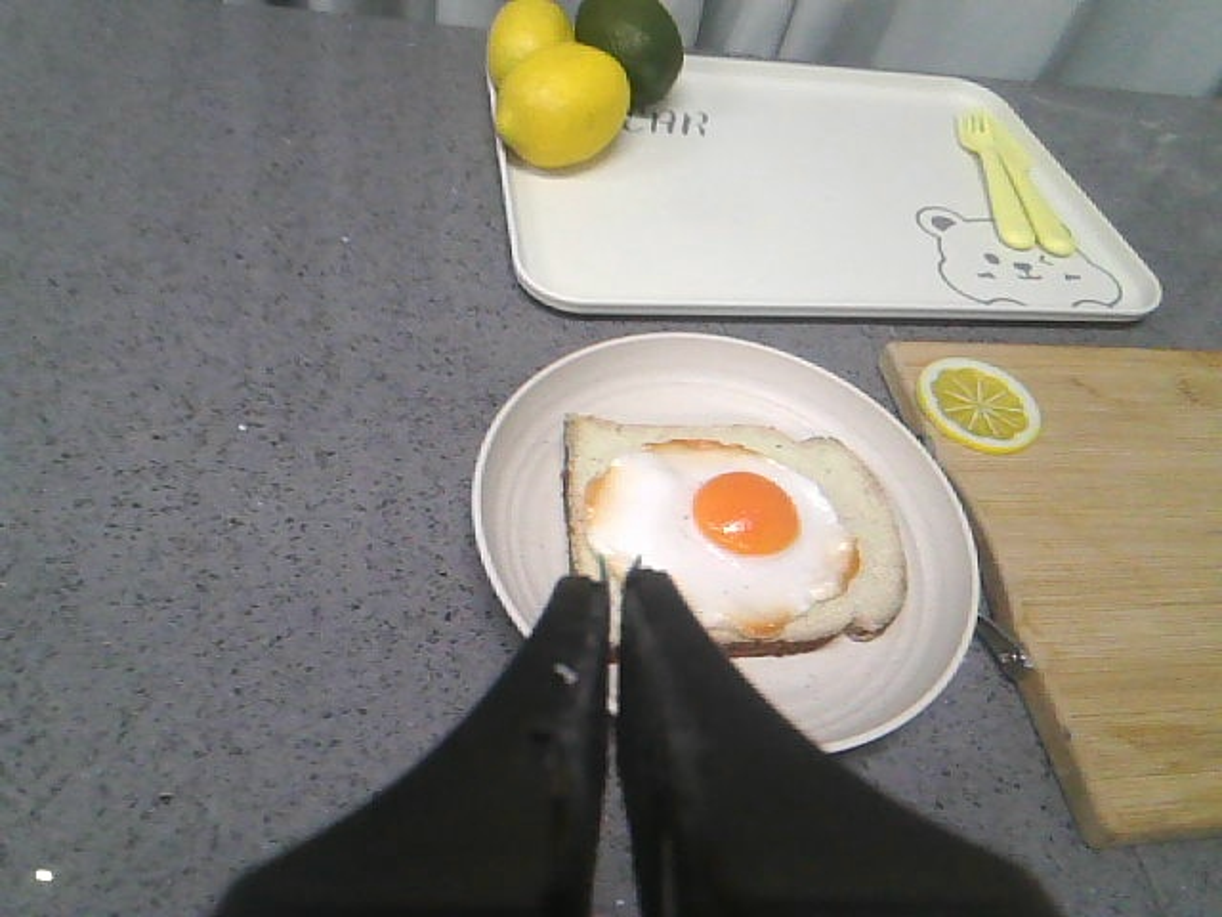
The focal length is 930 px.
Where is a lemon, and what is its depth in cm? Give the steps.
Location: (974, 400)
Endpoints: (919, 381), (1039, 429)
Span in pixels = √((1039 - 919)² + (429 - 381)²) = 129 px
Real span ≈ 5.9 cm
Distance = focal length · real span / span in pixels = 930 · 5.9 / 129 = 42.5 cm
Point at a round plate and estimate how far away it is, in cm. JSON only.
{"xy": [846, 692], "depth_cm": 34.0}
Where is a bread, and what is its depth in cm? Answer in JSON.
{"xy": [867, 606], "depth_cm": 35.5}
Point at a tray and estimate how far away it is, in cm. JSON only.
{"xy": [787, 190], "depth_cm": 57.5}
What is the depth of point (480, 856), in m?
0.062
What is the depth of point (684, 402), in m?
0.425
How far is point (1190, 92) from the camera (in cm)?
80.2
